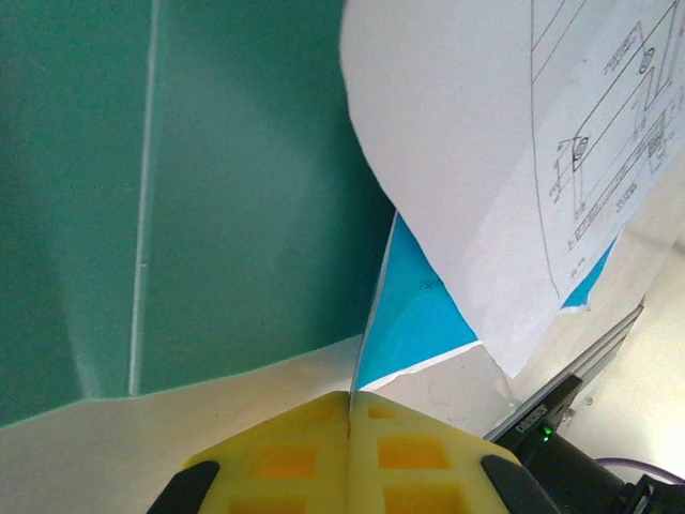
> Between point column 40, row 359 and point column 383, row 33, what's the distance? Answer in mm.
approx 65 millimeters
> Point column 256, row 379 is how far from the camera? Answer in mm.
Its depth is about 82 millimeters.
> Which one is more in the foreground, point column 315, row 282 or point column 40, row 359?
Point column 40, row 359, it seems.
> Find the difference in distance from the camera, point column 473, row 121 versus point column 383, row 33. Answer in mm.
It's 23 millimeters farther away.
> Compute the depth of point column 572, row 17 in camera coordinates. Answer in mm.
Roughly 94 millimeters from the viewpoint.
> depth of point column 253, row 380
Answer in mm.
Close to 81 millimeters.
